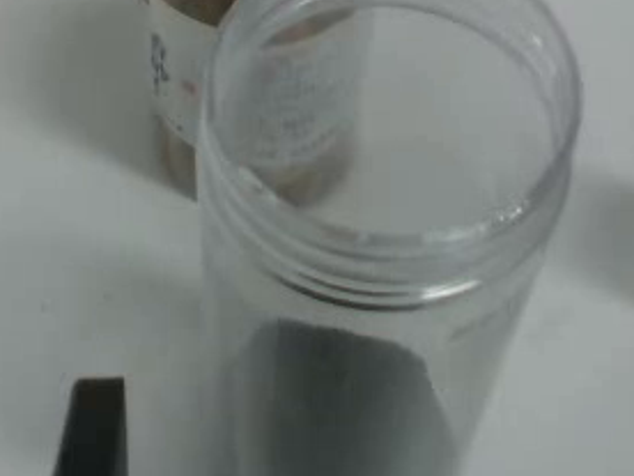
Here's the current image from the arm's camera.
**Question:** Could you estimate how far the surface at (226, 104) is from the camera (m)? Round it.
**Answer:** 0.23 m

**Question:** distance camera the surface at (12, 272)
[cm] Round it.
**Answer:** 40 cm

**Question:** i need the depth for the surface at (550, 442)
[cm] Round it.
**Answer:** 39 cm

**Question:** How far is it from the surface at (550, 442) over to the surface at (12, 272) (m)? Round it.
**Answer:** 0.16 m

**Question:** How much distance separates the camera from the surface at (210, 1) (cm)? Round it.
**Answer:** 34 cm

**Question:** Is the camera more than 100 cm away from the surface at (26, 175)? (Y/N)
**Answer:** N

